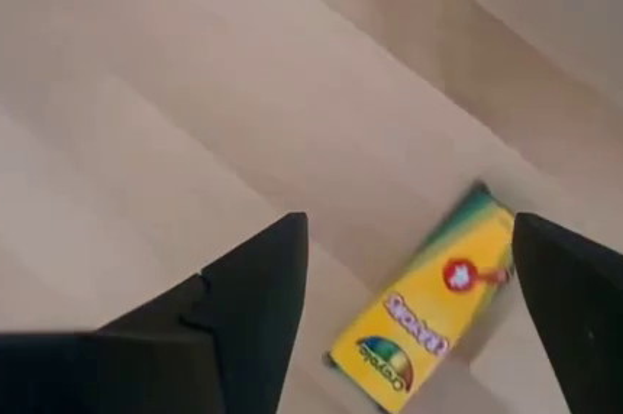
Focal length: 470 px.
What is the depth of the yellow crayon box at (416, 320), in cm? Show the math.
True span ≈ 9.7 cm
Endpoints: (358, 385), (512, 215)
Apparent span = √((512 − 358)² + (385 − 215)²) = 229 px
Depth = focal length × true span ÷ apparent span = 470 × 9.7 ÷ 229 = 19.9 cm
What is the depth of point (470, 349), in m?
0.209
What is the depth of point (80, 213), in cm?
22.1
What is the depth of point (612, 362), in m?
0.071
